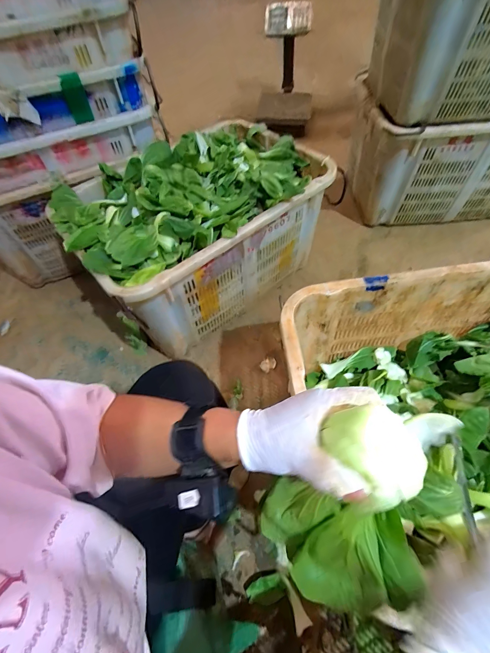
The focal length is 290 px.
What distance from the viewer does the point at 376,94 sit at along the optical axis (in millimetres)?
967

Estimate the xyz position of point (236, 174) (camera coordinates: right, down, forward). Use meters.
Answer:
(-0.021, -0.376, 0.735)

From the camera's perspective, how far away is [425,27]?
0.72m

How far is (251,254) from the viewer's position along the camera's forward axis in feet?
2.51

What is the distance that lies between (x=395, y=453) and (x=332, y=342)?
20.53 inches

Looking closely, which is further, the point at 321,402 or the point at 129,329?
the point at 129,329

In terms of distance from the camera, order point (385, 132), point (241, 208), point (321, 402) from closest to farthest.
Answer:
1. point (321, 402)
2. point (241, 208)
3. point (385, 132)

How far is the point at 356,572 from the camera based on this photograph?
0.25m

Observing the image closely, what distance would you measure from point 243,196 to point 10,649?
745mm

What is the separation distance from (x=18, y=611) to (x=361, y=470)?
0.22 meters

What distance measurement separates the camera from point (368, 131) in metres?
1.02

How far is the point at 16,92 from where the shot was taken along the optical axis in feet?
2.16

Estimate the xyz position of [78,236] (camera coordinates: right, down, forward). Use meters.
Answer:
(-0.373, -0.201, 0.658)

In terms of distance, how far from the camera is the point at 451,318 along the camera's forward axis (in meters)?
0.68

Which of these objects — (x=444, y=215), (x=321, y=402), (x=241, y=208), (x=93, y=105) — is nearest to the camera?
(x=321, y=402)

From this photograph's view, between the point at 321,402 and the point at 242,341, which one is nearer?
the point at 321,402

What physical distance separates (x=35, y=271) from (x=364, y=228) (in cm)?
120.3

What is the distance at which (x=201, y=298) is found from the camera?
0.74 meters

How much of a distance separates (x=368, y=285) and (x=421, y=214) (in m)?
0.75

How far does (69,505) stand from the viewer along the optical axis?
0.745ft

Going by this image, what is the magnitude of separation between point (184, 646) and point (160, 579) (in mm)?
89

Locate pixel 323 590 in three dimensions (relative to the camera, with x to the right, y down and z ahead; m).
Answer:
(0.074, 0.250, 0.275)
